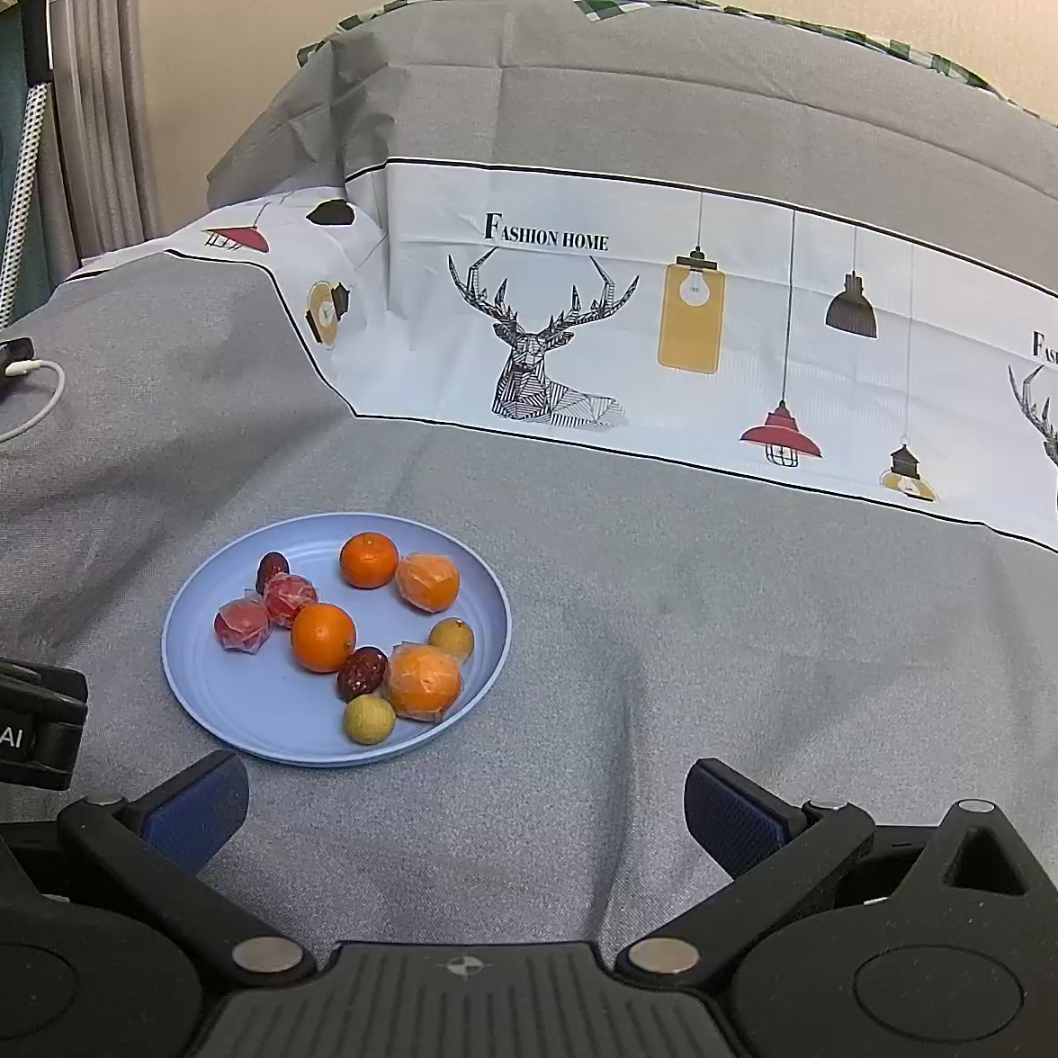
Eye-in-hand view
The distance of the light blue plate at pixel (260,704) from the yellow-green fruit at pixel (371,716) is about 7.0 centimetres.
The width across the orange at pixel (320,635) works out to 3.5 centimetres.
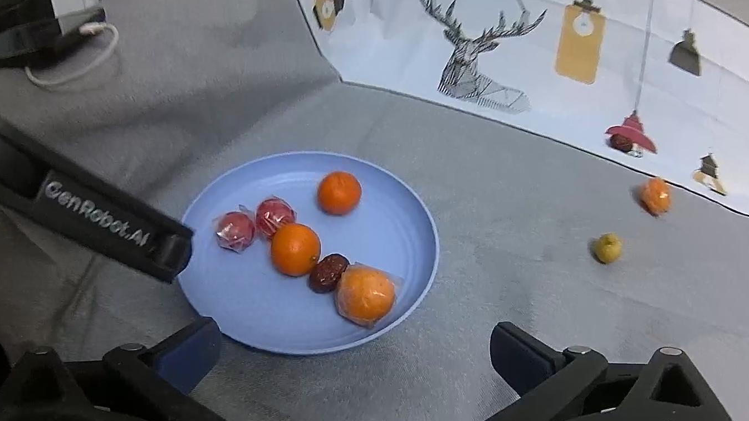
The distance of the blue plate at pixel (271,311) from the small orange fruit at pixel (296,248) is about 4.8 centimetres.
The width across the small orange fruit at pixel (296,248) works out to 3.6 centimetres.
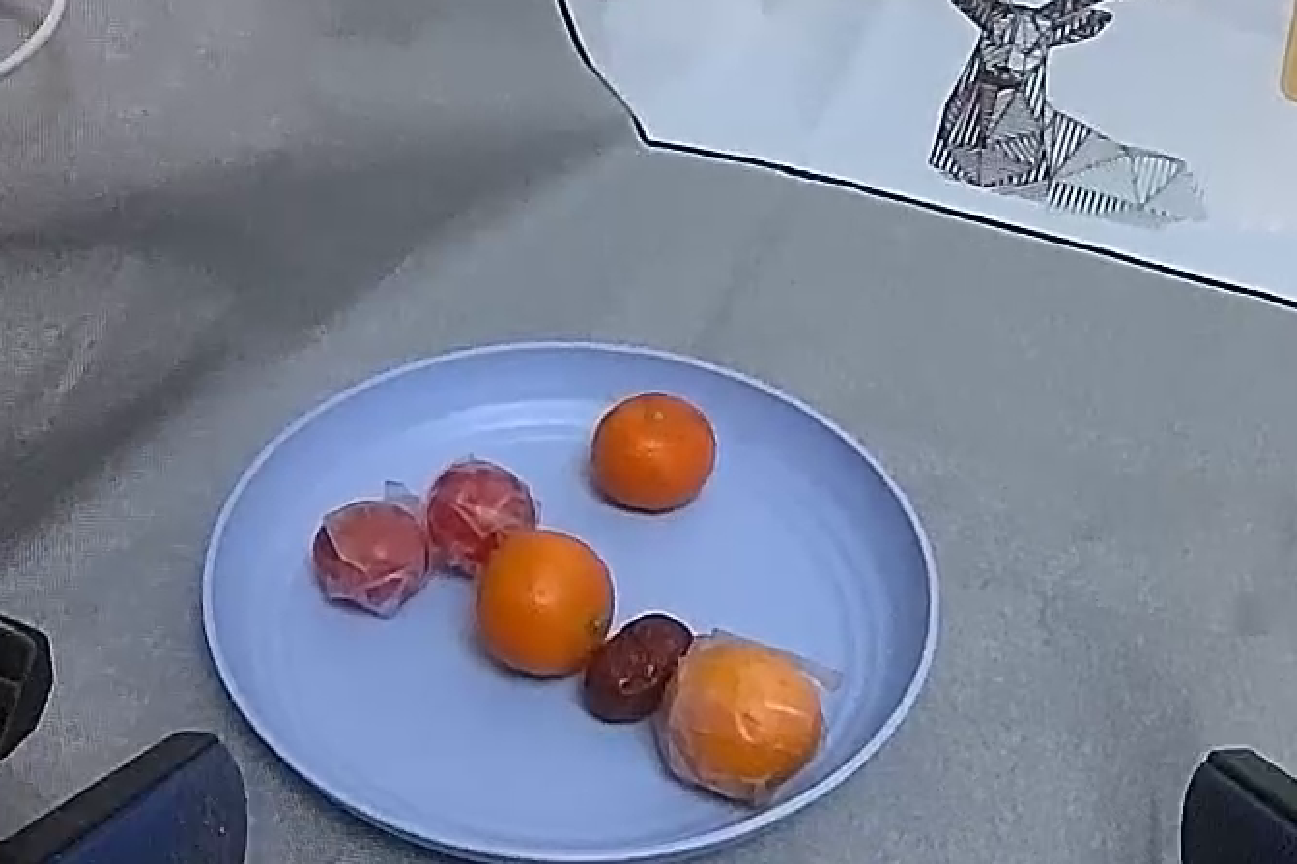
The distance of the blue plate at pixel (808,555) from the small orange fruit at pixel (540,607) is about 9.3 centimetres.
